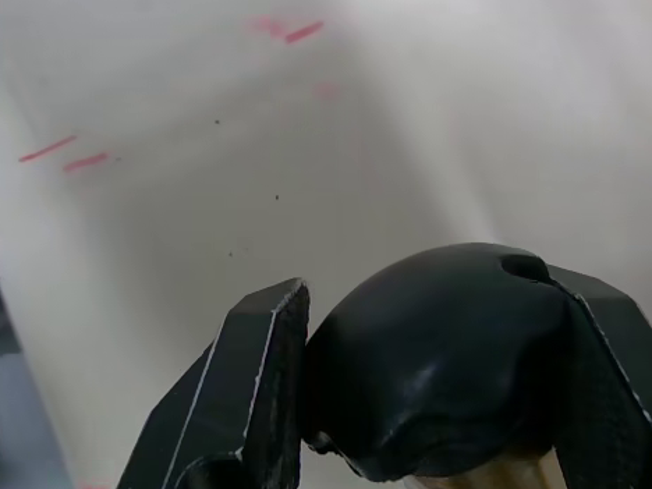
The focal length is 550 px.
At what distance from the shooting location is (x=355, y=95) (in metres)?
0.182

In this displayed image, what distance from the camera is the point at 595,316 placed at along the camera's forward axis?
6.8cm

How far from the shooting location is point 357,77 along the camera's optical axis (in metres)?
0.183

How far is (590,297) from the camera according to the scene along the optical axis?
0.235 feet

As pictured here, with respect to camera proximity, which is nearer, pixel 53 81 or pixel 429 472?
pixel 429 472

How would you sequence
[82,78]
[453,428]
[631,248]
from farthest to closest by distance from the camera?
[82,78] > [631,248] > [453,428]

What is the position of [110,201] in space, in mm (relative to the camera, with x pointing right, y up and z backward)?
(-74, 15, -193)

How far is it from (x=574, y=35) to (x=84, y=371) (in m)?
0.198

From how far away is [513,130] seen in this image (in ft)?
0.565

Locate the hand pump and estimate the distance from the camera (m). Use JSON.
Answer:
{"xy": [449, 372], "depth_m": 0.068}

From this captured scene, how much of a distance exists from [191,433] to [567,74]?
16.3 cm

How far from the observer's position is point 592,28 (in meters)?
0.171

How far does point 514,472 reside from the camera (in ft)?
0.267

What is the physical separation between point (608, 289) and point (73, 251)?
0.175m

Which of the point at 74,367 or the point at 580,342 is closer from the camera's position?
the point at 580,342

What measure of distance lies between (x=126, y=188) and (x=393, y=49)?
0.103 metres

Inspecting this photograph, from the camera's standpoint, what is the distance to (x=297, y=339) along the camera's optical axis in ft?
0.275

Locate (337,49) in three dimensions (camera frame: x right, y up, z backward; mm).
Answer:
(4, 66, -185)
